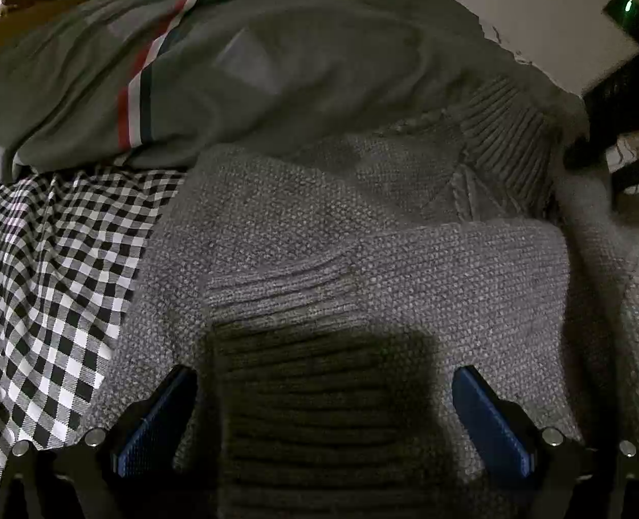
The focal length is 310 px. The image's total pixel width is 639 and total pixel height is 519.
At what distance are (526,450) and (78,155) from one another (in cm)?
39.6

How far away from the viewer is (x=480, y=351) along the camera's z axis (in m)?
0.131

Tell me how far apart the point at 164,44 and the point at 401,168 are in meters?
0.283

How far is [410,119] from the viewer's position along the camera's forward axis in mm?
263

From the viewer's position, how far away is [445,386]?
120 mm

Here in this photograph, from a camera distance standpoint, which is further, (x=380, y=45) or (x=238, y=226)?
(x=380, y=45)

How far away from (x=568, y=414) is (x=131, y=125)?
0.409 meters

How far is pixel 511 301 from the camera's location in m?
0.152

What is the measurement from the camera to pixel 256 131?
25.7cm

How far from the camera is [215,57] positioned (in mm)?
253

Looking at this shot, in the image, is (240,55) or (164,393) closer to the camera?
(164,393)

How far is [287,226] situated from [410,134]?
16.0cm

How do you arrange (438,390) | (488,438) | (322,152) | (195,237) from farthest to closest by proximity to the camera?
(322,152) > (195,237) > (438,390) > (488,438)

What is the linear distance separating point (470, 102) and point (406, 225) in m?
0.202

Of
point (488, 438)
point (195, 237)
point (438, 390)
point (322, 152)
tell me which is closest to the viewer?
point (488, 438)

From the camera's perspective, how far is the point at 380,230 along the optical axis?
0.175 m

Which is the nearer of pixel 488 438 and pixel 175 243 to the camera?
pixel 488 438

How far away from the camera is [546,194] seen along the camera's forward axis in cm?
24.3

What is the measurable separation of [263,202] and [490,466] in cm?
17.4

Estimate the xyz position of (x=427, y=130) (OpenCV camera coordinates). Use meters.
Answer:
(0.099, -0.121, 0.260)

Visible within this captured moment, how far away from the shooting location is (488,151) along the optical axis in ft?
0.852

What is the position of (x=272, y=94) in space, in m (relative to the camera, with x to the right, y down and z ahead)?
(-0.043, -0.155, 0.261)

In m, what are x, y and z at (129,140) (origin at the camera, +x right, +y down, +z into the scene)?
(-0.187, -0.121, 0.252)
